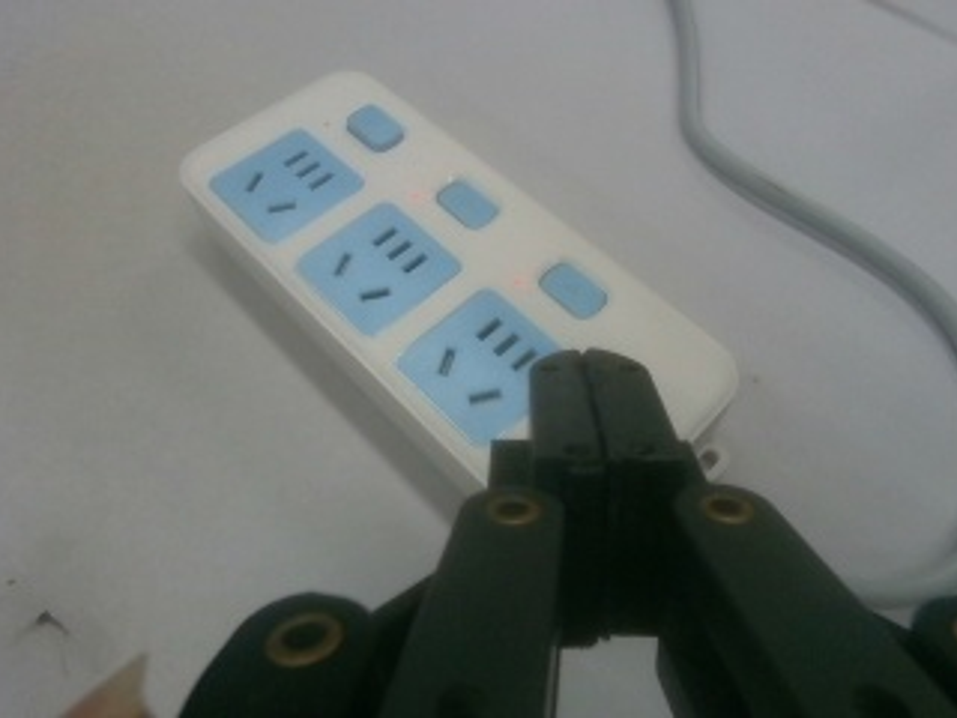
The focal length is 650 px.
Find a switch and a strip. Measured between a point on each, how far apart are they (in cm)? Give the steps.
Switch: at (572, 291), depth ≈ 17.5 cm
Strip: at (345, 252), depth ≈ 17.8 cm
Gap in the image plane ≈ 6.3 cm
Depth gap = 17.8 - 17.5 = 0.3 cm
Total distance = sqrt(gap in the image plane^2 + depth gap^2) = sqrt(6.3^2 + 0.3^2) = 6.3 cm
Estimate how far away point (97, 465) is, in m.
0.177
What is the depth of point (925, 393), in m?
0.199
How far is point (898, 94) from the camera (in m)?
0.263
